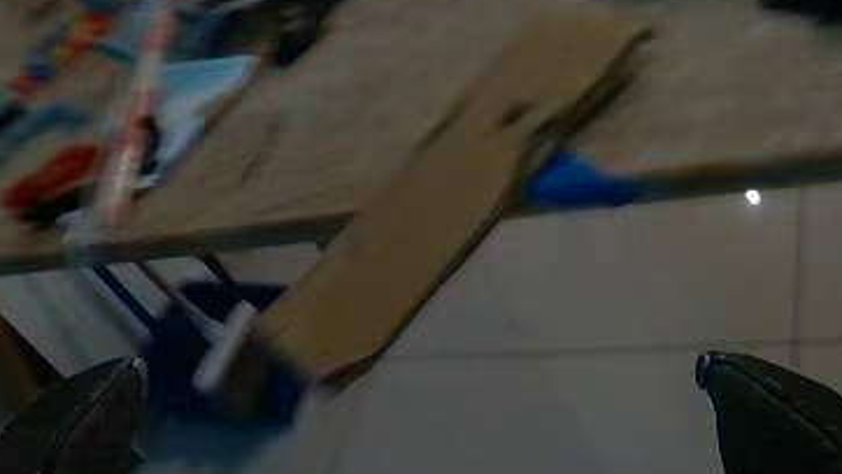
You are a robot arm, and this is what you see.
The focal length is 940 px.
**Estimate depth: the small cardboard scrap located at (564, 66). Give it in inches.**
Looks like 11.7 in.

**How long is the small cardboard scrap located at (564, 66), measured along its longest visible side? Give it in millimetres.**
154 mm end to end.

